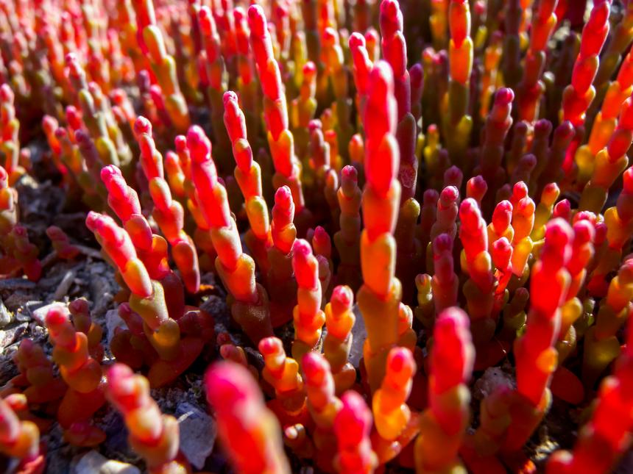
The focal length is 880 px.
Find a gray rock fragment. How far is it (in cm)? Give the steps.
Position in the image: (196, 433)
Edge pixels: (188, 403), (202, 467)
Apparent size = sqrt((202 - 188)**2 + (467 - 403)**2) = 66 px
Physical size ~ 1.1 cm
Depth = focal length * physical size / apparent size = 880 * 1.1 / 66 = 14.7 cm
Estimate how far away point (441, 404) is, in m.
0.12
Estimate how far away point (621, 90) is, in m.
0.16
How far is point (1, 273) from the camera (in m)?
0.18
